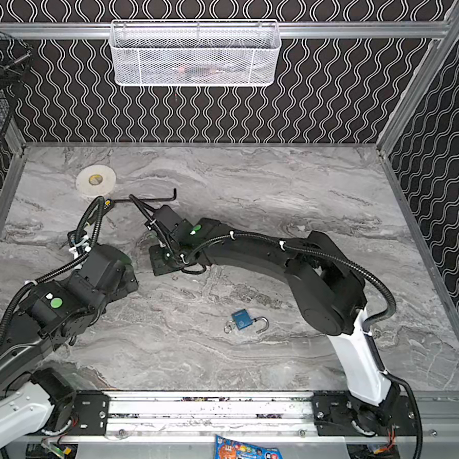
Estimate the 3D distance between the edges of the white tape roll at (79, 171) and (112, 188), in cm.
11.8
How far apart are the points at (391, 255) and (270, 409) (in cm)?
49.7
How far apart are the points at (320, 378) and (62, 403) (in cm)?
51.9
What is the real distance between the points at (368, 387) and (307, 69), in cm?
77.8
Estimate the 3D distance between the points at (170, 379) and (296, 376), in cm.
26.5
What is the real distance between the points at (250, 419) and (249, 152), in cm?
73.1
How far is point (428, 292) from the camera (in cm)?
91.7
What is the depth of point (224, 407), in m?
0.768
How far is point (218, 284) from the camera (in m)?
0.931
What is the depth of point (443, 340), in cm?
85.1
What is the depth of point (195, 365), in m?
0.820
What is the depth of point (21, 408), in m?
0.593
